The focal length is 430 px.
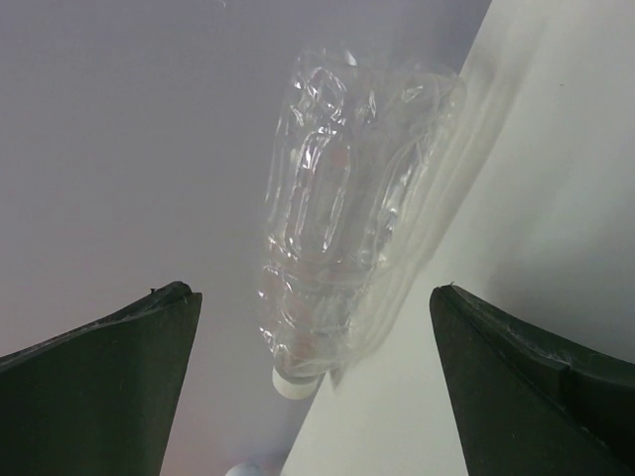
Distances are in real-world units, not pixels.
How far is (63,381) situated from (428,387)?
14.1cm

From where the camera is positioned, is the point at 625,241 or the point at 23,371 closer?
the point at 23,371

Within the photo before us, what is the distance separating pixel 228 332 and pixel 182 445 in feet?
0.46

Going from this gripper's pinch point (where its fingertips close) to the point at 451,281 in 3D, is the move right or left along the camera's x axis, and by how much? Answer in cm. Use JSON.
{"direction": "right", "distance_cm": 5.4}

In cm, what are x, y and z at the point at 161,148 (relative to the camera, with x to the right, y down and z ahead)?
(-7.0, -4.0, 19.2)

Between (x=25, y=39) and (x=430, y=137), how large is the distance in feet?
0.53

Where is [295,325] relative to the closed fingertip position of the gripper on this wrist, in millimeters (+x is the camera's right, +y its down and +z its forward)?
(-12, 35, 110)

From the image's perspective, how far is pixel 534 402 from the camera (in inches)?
3.14

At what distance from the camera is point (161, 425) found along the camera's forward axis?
0.12 metres

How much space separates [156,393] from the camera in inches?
4.39

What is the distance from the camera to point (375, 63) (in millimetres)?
183

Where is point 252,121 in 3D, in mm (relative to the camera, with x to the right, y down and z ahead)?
(-29, -52, 192)

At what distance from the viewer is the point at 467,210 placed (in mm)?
164

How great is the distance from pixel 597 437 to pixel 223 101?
17.1cm

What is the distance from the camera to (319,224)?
0.745ft

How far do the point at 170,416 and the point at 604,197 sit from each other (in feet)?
0.43

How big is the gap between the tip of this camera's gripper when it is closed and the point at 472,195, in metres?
0.07

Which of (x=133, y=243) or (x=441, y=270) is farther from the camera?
(x=133, y=243)

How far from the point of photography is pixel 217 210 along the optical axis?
217 millimetres

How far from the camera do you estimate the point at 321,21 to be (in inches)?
6.75

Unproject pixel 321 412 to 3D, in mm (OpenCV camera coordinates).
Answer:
(3, 117, 288)

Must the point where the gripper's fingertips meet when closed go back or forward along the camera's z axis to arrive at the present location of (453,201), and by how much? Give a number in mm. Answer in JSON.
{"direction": "forward", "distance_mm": 23}

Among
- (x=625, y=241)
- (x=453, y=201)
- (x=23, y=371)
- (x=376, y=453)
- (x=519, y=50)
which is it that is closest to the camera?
(x=23, y=371)

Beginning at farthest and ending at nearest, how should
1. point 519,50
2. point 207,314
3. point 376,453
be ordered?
point 207,314
point 376,453
point 519,50

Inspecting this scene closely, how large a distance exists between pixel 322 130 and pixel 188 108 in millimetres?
60

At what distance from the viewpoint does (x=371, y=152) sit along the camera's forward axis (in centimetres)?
20.4

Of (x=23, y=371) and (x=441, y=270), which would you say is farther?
(x=441, y=270)
